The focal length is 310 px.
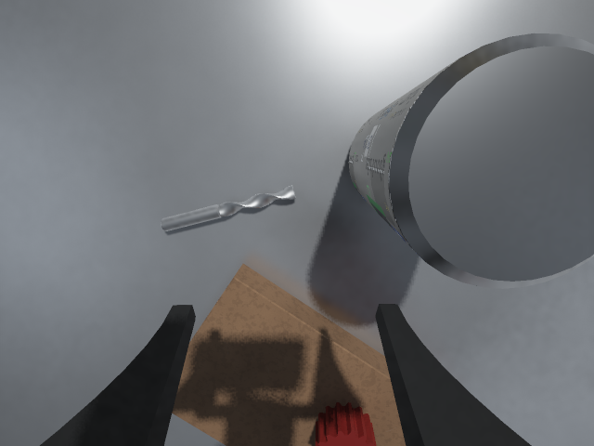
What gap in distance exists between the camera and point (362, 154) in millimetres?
135

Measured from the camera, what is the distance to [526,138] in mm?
75

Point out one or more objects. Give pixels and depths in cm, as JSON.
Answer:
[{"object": "box", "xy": [278, 371], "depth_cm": 20.7}, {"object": "can", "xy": [490, 163], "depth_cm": 7.7}, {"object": "gear", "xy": [344, 427], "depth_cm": 19.4}]

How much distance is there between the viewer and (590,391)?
22.3 cm

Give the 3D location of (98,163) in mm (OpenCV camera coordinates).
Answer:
(-135, -41, 209)

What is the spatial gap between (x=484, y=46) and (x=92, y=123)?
0.734ft

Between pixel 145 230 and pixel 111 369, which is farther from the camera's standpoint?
pixel 111 369

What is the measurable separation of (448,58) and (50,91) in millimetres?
251

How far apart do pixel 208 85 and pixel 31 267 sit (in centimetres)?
19.1

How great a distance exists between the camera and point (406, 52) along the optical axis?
0.182 m

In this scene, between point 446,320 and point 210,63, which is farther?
point 446,320

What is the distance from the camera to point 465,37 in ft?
0.583

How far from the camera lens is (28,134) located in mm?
208

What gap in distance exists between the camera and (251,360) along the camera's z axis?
20.7 centimetres

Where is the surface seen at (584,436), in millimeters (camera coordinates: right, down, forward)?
(217, 161, 232)

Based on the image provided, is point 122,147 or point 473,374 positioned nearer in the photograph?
point 122,147

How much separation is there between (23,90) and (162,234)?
0.420ft

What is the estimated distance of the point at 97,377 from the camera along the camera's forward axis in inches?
9.84
